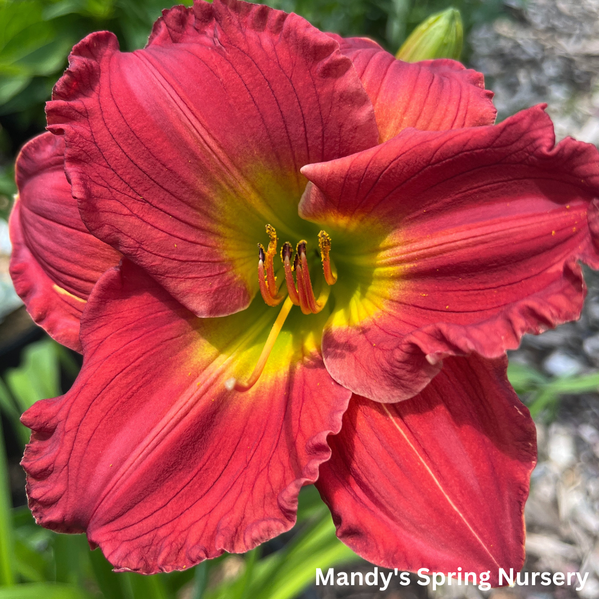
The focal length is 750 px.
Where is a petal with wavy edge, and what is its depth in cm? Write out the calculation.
Location: (180, 428)
Opposite edges: (27, 488), (326, 373)
Span in pixels = √((326 - 27)² + (488 - 373)²) = 320 px
Actual span ≈ 7.2 cm
Distance from the camera = focal length × actual span / span in pixels = 750 × 7.2 / 320 = 16.9 cm
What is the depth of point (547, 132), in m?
0.15
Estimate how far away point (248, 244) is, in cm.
19.0
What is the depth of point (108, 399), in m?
0.17
